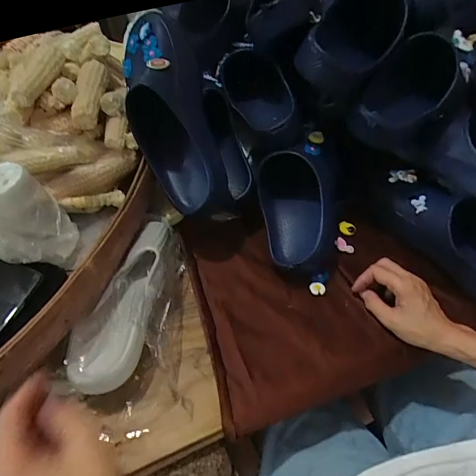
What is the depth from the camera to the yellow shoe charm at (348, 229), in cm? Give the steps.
Opposite edges: (339, 228), (356, 228)
True size across the line of sight ≈ 2.8 cm
Apparent size = 356 - 339 = 17 px
Focal length ≈ 370 px
Depth = focal length × true size / apparent size = 370 × 2.8 / 17 = 60.9 cm
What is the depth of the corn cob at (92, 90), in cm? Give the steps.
Opposite edges: (97, 60), (80, 130)
True size across the line of sight ≈ 10.2 cm
Apparent size = √((97 - 80)² + (130 - 60)²) = 72 px
Depth = focal length × true size / apparent size = 370 × 10.2 / 72 = 52.4 cm
